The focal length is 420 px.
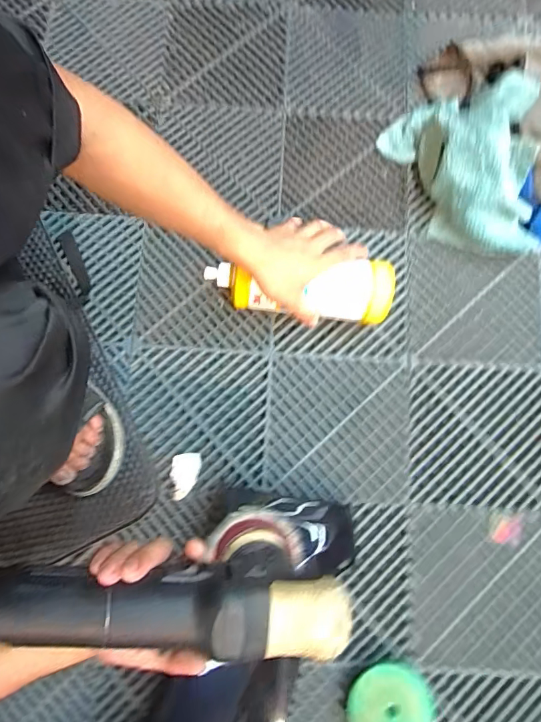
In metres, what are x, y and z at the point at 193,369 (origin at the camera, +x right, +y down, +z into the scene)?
(-0.110, 0.012, 0.601)

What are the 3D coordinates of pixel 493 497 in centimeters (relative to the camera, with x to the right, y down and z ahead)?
(30.2, 18.5, 58.9)

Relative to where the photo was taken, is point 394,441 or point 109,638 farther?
point 394,441

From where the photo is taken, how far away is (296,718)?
0.53 metres

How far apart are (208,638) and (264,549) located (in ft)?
0.36

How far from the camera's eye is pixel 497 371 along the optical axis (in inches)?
24.43

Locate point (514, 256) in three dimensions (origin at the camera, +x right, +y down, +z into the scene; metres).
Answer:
(0.362, -0.155, 0.643)

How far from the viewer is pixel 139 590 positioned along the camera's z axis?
0.36 m

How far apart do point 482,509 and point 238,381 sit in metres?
0.37

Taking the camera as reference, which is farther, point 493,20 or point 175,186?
point 493,20

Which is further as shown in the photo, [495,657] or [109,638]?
[495,657]

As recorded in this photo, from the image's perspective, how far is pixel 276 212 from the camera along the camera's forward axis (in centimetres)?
64.3

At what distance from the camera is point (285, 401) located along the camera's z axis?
60.3cm

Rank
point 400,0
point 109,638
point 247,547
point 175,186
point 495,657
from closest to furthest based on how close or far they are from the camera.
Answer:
point 109,638 → point 175,186 → point 247,547 → point 495,657 → point 400,0

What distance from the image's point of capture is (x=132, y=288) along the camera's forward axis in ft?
2.01

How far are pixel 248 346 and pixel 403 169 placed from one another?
37.0cm

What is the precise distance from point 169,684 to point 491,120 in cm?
82.4

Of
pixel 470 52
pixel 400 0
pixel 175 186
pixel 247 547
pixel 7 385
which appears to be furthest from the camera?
pixel 400 0

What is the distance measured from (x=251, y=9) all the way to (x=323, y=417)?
678 millimetres

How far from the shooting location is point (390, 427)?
23.77 inches

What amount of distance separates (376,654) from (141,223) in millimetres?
665

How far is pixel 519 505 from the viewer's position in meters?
0.59

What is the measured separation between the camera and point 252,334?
61.3cm
